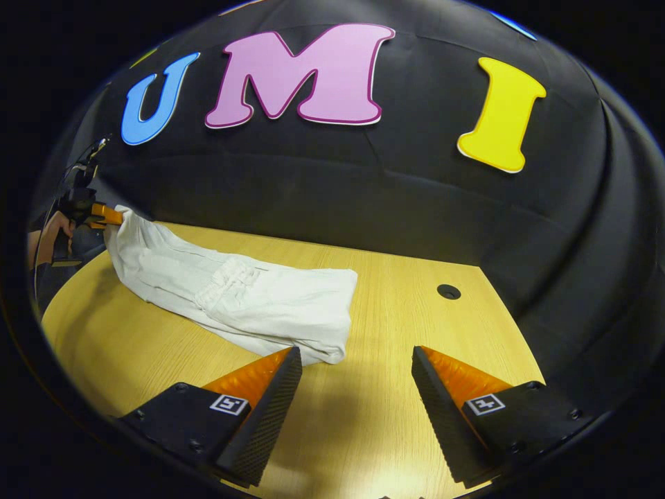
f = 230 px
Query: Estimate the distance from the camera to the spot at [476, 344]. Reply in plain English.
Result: It's about 10.5 inches away.
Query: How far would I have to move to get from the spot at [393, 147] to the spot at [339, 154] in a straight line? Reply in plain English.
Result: roughly 3.9 inches
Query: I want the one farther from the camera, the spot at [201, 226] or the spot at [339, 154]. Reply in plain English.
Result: The spot at [201, 226] is the more distant one.
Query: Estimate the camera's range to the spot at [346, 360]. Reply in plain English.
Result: The spot at [346, 360] sits about 10.2 inches away.
